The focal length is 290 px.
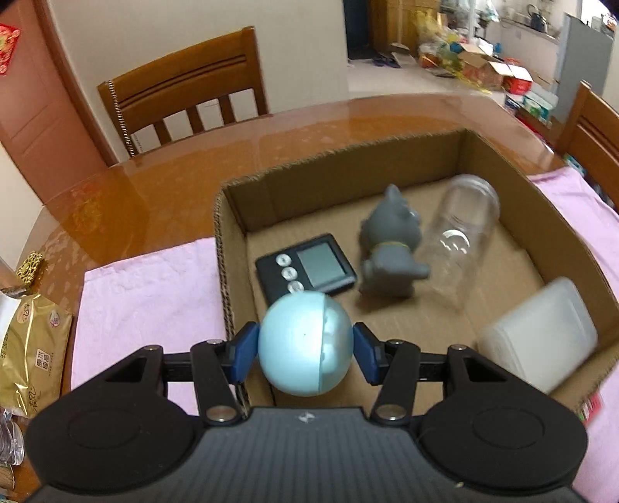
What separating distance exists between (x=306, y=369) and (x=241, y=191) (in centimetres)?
15.7

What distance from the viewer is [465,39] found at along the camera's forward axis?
2.30 meters

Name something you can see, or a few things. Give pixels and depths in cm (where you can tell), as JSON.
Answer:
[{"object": "clear jar", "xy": [460, 232]}, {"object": "grey figurine", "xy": [391, 244], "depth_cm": 18.9}, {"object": "open cardboard box", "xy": [228, 232]}, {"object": "pink cloth", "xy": [147, 279], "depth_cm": 26.2}, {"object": "black timer", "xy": [306, 269], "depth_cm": 22.1}, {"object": "white plastic container", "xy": [538, 333], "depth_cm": 13.3}]

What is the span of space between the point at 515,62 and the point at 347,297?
13.975ft

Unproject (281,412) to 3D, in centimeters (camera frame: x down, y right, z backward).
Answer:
(3.5, -0.6, -6.0)

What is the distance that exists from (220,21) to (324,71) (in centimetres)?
78.5

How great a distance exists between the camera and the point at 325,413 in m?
0.06

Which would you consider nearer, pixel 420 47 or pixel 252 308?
pixel 252 308

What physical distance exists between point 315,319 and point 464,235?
0.12 metres

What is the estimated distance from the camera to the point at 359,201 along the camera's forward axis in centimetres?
27.5

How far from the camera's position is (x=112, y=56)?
1.15 m

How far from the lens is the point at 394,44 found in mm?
2657

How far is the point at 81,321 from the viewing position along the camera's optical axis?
0.24 metres

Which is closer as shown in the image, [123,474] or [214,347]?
[123,474]

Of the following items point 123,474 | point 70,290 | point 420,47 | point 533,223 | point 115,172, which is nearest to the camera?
point 123,474

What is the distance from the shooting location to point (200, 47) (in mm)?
486

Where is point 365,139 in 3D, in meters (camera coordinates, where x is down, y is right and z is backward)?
(-0.163, 0.079, -0.360)

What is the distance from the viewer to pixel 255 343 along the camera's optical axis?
5.39 inches
